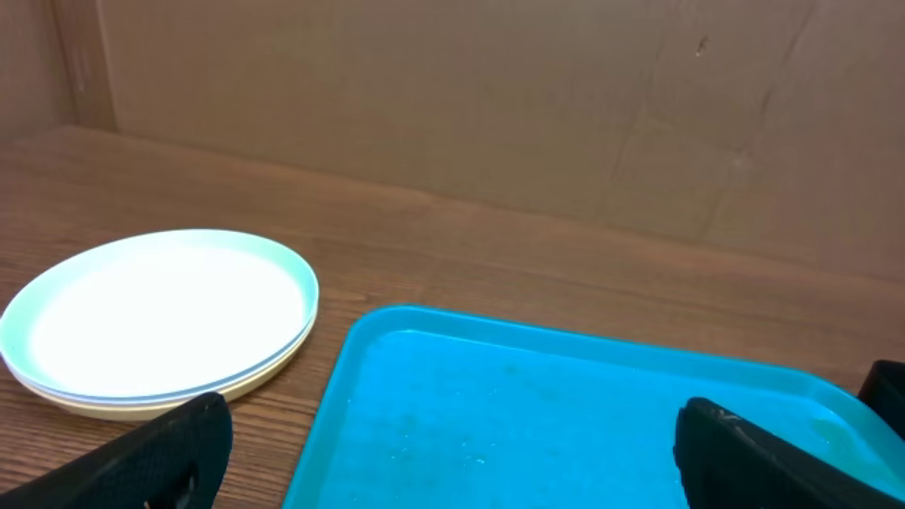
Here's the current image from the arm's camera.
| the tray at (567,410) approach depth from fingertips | 17cm |
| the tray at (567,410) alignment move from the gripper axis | right by 8cm, down by 17cm |
